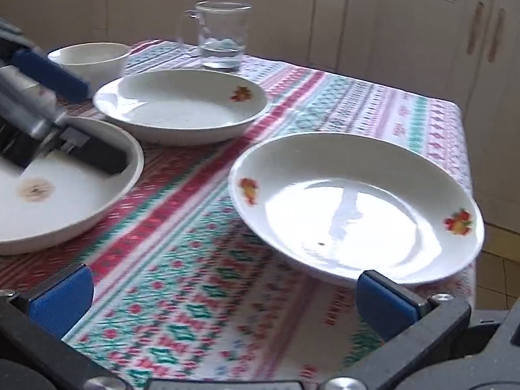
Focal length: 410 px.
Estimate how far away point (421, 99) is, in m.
0.543
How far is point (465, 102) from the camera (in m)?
0.931
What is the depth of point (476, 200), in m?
1.023
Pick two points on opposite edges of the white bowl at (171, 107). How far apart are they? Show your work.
True span: about 17.3 cm
Edges: (96, 107), (267, 107)
Apparent span = 267 - 96 = 171 px
